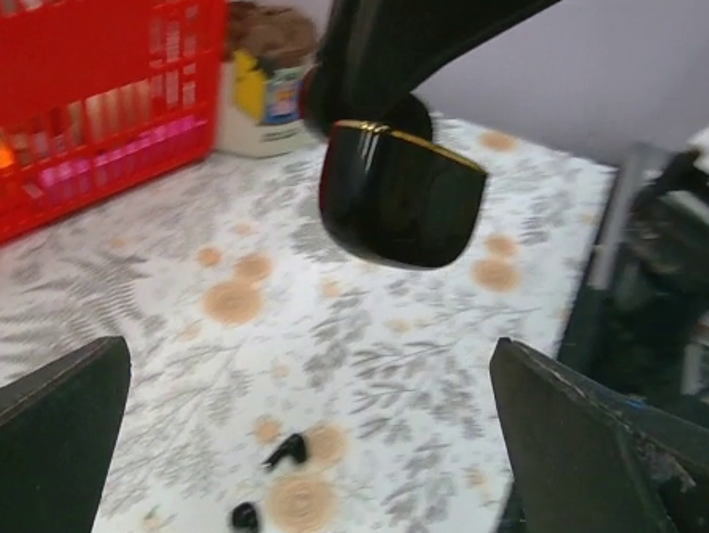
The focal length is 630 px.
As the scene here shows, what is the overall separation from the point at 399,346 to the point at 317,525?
0.15 metres

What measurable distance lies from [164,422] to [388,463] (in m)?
0.15

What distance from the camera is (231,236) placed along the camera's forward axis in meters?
0.54

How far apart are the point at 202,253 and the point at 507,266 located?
0.26m

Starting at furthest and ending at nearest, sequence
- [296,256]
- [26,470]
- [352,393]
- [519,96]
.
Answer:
[519,96]
[296,256]
[352,393]
[26,470]

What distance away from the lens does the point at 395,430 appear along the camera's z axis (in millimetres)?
415

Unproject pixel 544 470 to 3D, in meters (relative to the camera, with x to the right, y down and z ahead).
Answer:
(0.036, 0.038, 0.119)

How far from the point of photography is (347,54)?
159 mm

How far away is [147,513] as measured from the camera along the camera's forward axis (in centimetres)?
35.4

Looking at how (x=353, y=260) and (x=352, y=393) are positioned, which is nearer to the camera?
(x=352, y=393)

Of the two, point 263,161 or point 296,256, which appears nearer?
point 296,256

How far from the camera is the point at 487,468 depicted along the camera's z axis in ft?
1.32

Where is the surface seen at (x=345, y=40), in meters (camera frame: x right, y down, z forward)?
(-0.002, -0.057, 0.160)

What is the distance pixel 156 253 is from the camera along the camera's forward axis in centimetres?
51.2

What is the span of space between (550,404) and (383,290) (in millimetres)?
394

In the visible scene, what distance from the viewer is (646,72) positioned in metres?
0.66

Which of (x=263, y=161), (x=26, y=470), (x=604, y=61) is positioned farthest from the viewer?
(x=604, y=61)

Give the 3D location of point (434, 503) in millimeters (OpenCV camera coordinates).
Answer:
(49, 144, 379)

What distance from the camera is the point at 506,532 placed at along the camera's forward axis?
37.4 cm

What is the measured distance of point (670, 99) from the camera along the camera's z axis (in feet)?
2.19

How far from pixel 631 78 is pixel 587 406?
2.152 feet

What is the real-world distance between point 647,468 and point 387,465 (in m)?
0.33

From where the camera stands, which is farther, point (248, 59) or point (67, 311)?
point (248, 59)
